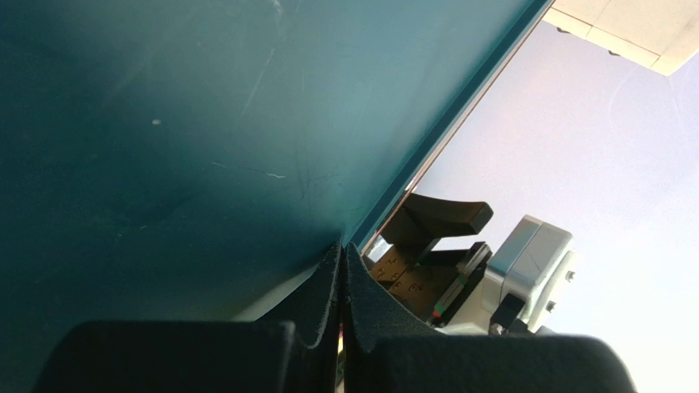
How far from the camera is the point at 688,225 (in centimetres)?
73.2

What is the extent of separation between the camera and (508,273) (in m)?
0.182

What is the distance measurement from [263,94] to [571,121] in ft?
2.757

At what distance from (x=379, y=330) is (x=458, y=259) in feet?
0.599

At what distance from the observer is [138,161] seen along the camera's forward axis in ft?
0.159

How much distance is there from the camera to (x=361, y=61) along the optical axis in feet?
0.268

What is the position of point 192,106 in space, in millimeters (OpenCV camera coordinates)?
(-20, -11, 50)

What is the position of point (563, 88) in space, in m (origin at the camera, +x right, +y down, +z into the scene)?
(0.403, -0.203, 0.754)

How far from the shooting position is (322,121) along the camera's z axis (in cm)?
8.3

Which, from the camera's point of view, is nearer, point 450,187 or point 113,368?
point 113,368

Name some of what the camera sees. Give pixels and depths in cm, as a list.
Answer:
- flat teal box lid (146,111): 4.5 cm

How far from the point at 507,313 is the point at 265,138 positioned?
158 millimetres

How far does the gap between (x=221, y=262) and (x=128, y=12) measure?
0.185ft

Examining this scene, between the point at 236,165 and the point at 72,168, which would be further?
the point at 236,165

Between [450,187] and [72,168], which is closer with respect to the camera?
[72,168]

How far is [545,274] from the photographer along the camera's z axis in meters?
0.181

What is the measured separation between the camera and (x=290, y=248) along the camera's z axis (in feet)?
0.367

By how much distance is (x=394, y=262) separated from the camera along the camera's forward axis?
29.0 cm
